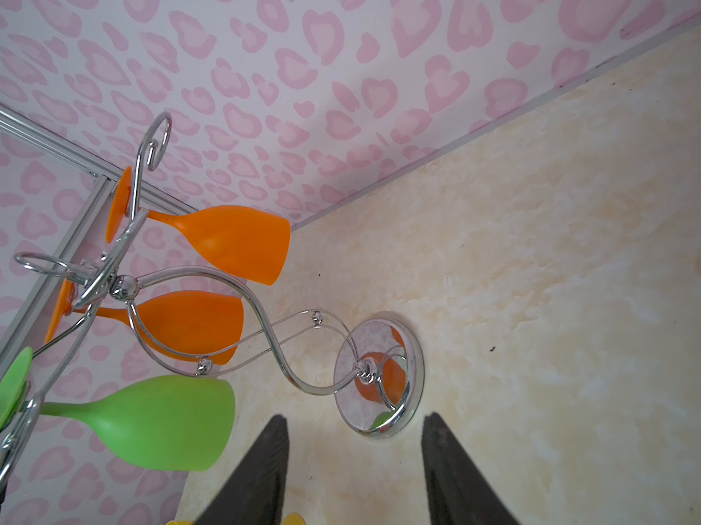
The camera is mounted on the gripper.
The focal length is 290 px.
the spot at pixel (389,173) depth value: 0.60 meters
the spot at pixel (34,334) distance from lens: 0.60 meters
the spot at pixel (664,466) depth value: 0.21 meters
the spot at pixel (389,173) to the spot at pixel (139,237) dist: 0.66 meters
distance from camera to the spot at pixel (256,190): 0.72 meters
